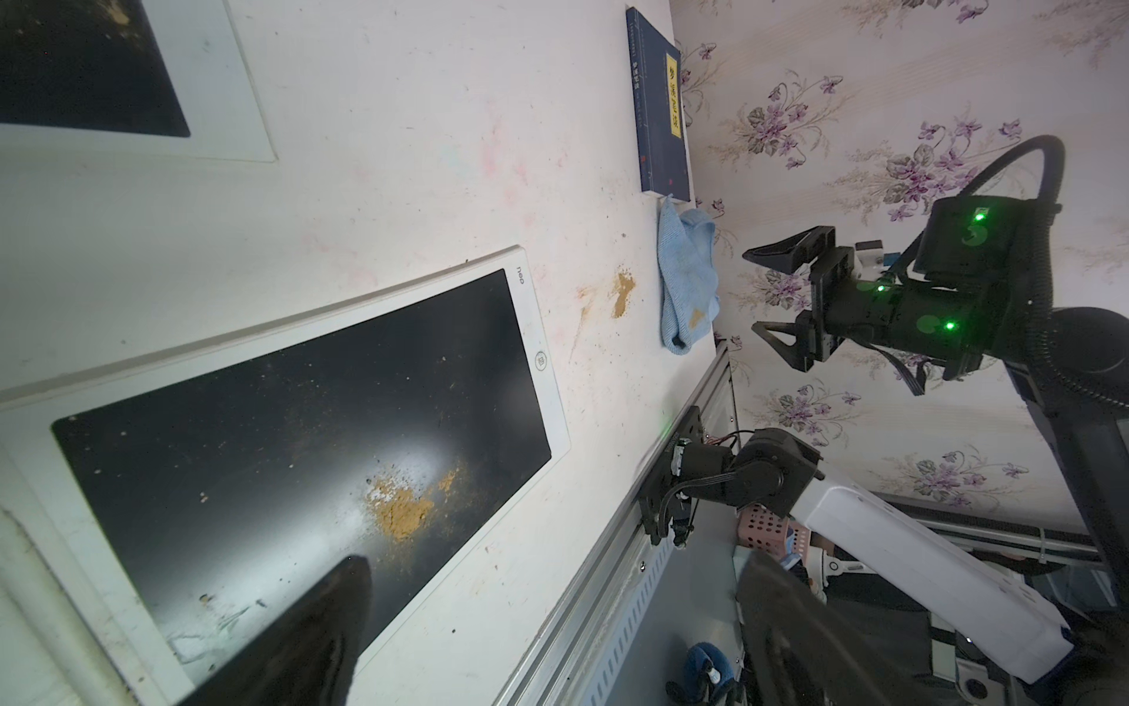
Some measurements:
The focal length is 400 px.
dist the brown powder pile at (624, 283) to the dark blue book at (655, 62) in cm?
27.6
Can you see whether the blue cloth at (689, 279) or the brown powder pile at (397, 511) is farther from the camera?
blue cloth
